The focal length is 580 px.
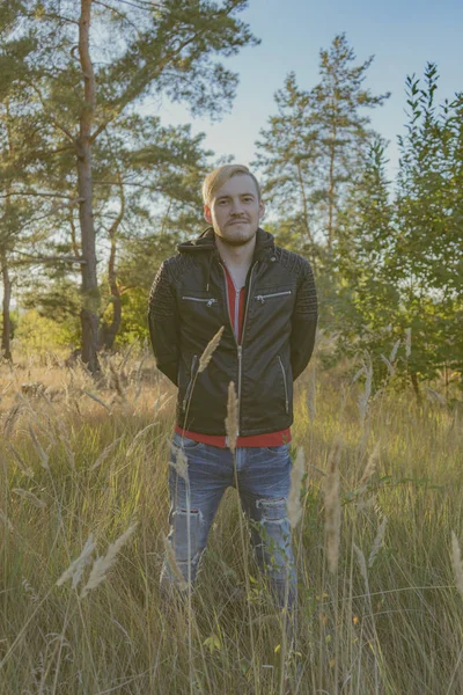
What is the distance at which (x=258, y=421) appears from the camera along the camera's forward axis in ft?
7.14

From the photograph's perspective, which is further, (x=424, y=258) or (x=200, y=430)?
(x=424, y=258)

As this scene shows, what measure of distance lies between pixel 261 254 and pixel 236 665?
1.44m

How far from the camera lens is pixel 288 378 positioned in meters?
2.29

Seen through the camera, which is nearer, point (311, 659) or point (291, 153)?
point (311, 659)

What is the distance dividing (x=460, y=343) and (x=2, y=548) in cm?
480

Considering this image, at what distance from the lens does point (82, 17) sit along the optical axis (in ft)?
42.1

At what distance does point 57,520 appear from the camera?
2508 millimetres

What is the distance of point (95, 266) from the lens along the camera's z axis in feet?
44.4

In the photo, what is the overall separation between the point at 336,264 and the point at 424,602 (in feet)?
15.5

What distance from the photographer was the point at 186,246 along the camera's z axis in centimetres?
230

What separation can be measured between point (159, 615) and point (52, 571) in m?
0.44

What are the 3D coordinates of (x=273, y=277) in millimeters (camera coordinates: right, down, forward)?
(166, -275, 2264)

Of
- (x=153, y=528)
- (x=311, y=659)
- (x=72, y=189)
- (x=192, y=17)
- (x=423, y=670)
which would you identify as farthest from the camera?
(x=72, y=189)

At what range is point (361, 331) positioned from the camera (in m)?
6.29

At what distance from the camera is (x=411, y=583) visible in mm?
2193

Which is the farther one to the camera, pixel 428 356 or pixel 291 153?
pixel 291 153

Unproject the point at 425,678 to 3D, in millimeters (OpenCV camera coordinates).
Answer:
(613, 1045, 1823)

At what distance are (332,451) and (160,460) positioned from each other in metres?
2.52

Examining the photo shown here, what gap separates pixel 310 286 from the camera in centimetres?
240

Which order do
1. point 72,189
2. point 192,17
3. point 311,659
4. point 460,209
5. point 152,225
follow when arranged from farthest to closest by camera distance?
1. point 152,225
2. point 72,189
3. point 192,17
4. point 460,209
5. point 311,659

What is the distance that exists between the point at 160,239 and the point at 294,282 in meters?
14.2

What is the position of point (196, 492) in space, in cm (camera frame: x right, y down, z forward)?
(-13, 54, 214)
